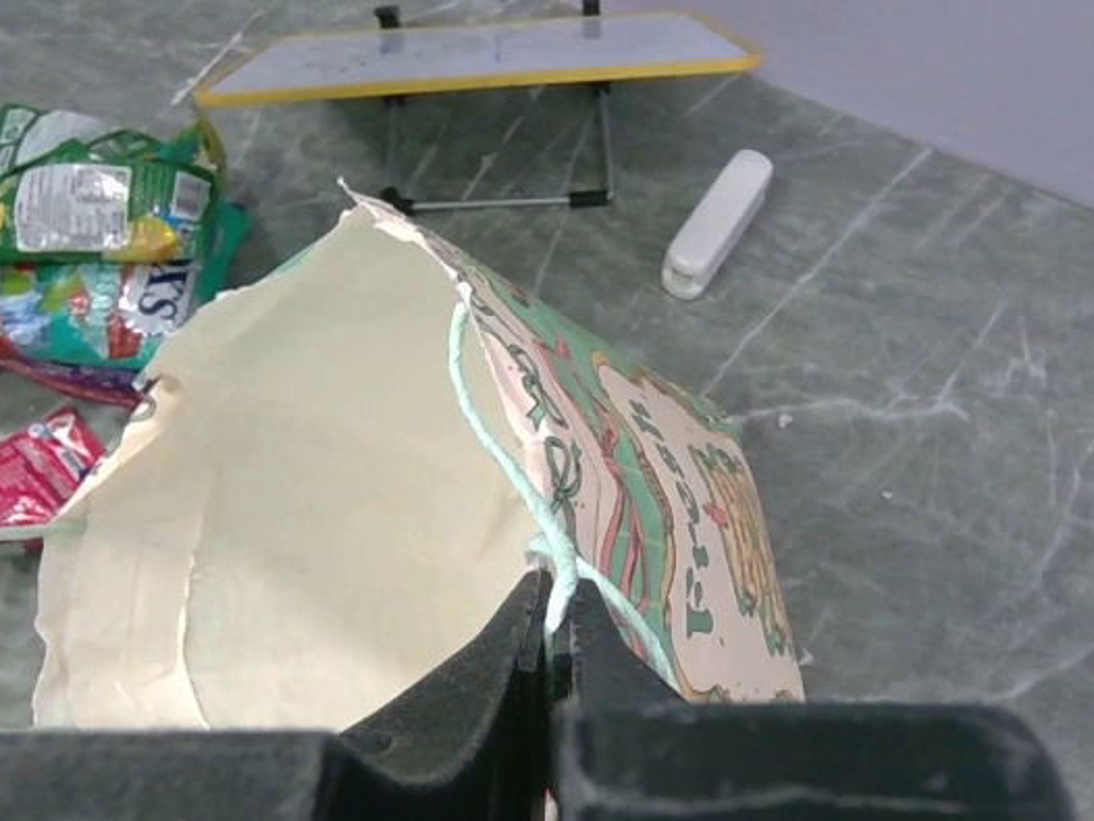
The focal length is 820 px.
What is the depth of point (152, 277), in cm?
46.1
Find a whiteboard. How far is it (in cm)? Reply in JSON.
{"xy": [624, 46], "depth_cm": 47.0}
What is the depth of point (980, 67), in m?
0.532
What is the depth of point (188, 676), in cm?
29.4
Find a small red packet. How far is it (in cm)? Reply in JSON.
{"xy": [19, 483], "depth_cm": 46.1}
